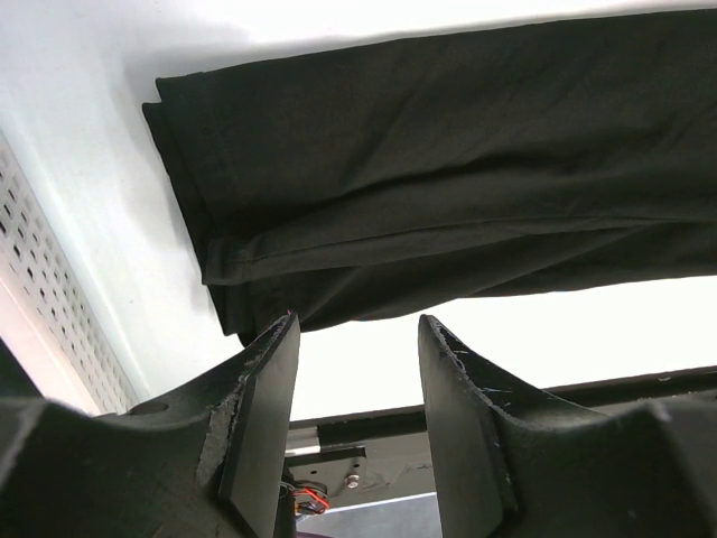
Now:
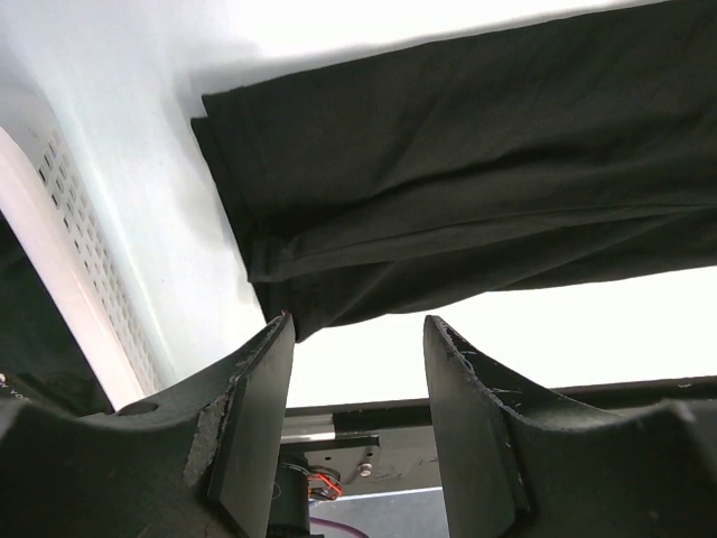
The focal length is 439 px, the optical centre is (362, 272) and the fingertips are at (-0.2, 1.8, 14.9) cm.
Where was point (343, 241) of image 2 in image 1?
[306, 243]
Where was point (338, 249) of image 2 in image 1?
[304, 253]
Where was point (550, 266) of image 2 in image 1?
[518, 274]
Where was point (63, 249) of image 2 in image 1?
out of view
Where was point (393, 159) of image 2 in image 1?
[362, 159]
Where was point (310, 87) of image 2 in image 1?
[277, 77]
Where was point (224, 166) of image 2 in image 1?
[179, 158]
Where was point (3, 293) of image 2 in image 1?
out of view
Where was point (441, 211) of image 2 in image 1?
[411, 215]
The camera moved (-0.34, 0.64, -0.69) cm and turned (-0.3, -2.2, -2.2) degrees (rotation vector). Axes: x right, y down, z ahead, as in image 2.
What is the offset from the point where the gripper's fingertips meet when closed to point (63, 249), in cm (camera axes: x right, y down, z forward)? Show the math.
In image 1: out of view, so can't triangulate
Estimated depth ≈ 13.7 cm
Right of the camera ≈ -9.5 cm
Down from the camera ≈ -0.7 cm
Offset = (right, down, depth) - fingertips = (-9.5, -0.7, 13.7) - (-0.2, 1.8, 14.9) = (-9.3, -2.5, -1.2) cm
Between the fingers? no
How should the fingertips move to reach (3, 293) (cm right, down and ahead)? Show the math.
In image 1: out of view, so can't triangulate
Estimated depth ≈ 19.0 cm
Right of the camera ≈ -15.7 cm
Down from the camera ≈ 0.9 cm
Offset = (right, down, depth) - fingertips = (-15.7, 0.9, 19.0) - (-0.2, 1.8, 14.9) = (-15.5, -0.9, 4.1) cm
Between the fingers? no
